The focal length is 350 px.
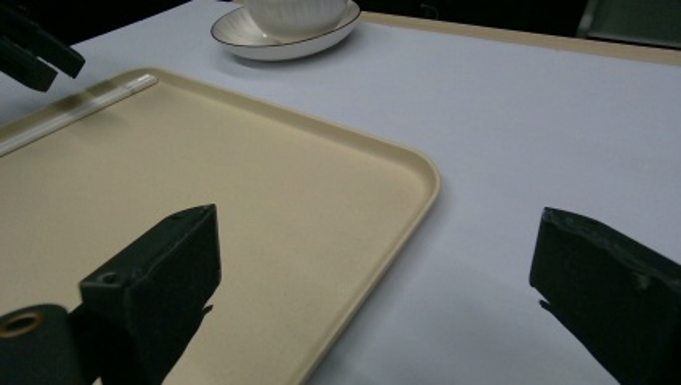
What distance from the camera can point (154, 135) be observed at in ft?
1.01

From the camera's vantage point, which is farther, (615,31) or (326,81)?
(615,31)

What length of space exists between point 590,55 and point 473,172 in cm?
22.2

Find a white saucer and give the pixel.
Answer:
[273, 44]

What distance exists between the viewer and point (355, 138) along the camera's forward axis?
0.860 feet

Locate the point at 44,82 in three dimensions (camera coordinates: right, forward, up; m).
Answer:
(-0.250, 0.293, 0.093)

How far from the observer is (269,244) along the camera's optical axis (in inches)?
8.27

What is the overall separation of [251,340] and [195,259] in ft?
0.36

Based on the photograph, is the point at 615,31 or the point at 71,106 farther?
the point at 615,31

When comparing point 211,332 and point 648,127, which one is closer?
point 211,332

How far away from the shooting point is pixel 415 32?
413mm

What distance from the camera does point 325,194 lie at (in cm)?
23.4

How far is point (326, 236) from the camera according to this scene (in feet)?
0.69

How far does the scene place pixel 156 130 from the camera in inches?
12.36

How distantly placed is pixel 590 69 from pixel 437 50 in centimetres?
14.4

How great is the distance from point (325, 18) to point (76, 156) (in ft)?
0.91

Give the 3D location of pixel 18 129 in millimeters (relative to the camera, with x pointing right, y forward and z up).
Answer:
(-307, 331, 60)

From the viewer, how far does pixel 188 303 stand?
7.5cm
